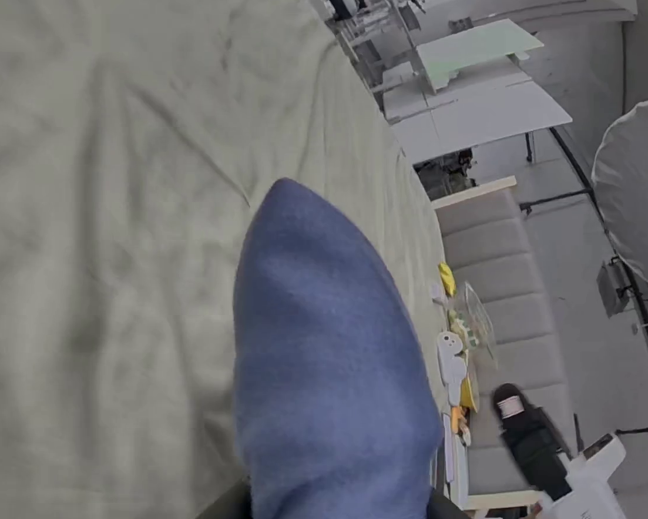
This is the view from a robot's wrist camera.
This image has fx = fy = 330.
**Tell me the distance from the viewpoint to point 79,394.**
approximately 11.7 centimetres

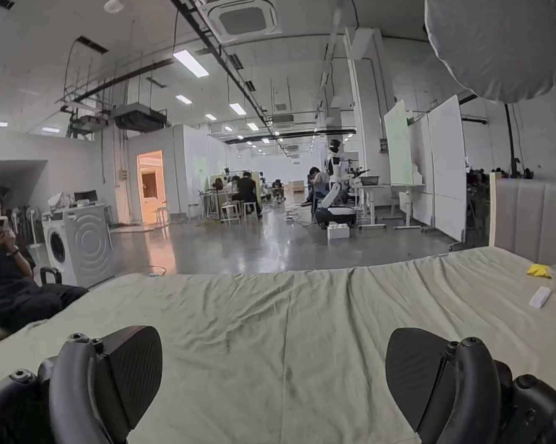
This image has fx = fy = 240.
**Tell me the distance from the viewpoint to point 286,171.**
approximately 718.6 centimetres

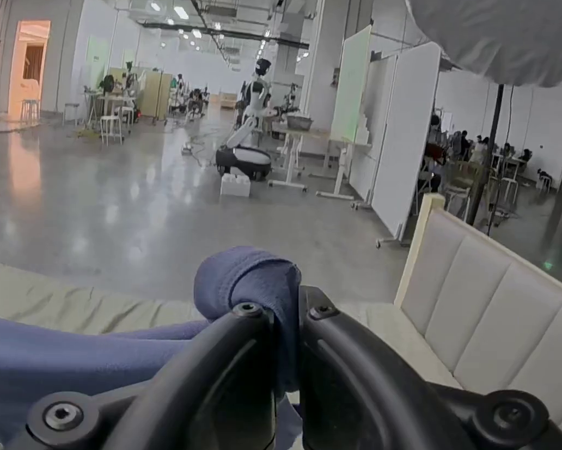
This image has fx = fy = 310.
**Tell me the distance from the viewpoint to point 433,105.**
approximately 207.4 centimetres

